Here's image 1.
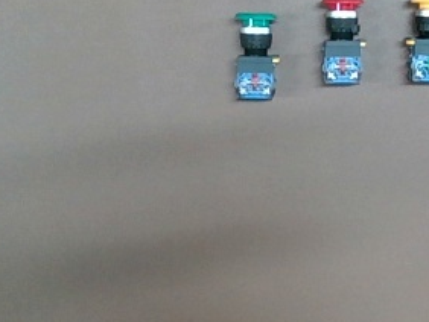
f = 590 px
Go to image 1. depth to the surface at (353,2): 511 mm.
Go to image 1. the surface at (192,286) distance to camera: 610 mm.
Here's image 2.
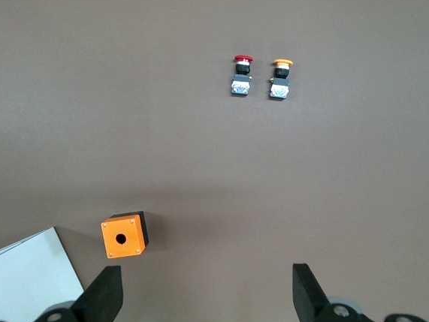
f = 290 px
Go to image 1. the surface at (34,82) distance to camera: 597 mm.
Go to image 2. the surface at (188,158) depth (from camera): 645 mm.
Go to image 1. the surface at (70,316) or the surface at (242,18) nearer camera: The surface at (242,18).
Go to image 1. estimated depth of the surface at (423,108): 545 mm.
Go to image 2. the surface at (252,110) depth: 627 mm.
